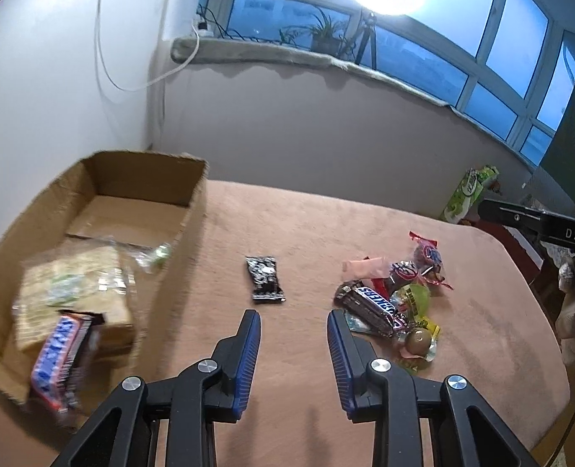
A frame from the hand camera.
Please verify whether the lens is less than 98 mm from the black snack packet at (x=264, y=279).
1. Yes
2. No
2. No
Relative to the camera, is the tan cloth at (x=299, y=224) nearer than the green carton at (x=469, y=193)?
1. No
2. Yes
2. Yes
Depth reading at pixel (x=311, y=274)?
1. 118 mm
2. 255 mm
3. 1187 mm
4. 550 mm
2. 255 mm
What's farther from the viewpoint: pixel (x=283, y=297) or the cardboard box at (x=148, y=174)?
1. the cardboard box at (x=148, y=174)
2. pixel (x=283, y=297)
1. the cardboard box at (x=148, y=174)
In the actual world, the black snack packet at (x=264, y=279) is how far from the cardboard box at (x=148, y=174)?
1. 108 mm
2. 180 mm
2. 180 mm
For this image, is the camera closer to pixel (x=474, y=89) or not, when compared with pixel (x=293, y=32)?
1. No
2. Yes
1. No
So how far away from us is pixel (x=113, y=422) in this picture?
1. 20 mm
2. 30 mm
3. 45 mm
3. 45 mm
